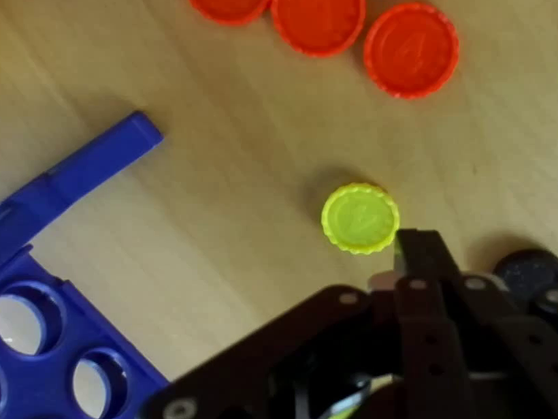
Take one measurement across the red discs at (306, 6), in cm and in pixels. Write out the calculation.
True size: about 3.2 cm
Edges: (270, 6), (365, 6)
Size in pixels = 365 - 270 = 95 px
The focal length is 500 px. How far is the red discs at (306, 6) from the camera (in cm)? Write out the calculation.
Depth = focal length * true size / size in pixels = 500 * 3.2 / 95 = 16.8 cm
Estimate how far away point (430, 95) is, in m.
0.181
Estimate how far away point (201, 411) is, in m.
0.085
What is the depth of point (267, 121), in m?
0.194
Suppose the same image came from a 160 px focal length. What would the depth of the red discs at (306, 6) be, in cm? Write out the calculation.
Depth = focal length * true size / size in pixels = 160 * 3.2 / 95 = 5.4 cm
